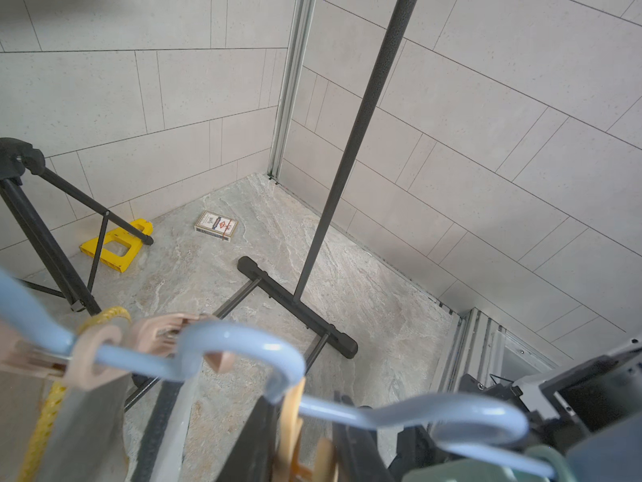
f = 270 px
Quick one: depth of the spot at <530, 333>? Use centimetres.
71.7 cm

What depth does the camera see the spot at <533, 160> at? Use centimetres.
58.0 cm

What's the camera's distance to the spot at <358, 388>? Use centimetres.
51.2 cm

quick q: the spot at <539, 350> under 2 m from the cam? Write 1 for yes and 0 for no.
1

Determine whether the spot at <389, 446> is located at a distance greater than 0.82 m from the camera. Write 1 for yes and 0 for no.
0

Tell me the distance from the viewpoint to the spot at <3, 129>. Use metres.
0.355 m

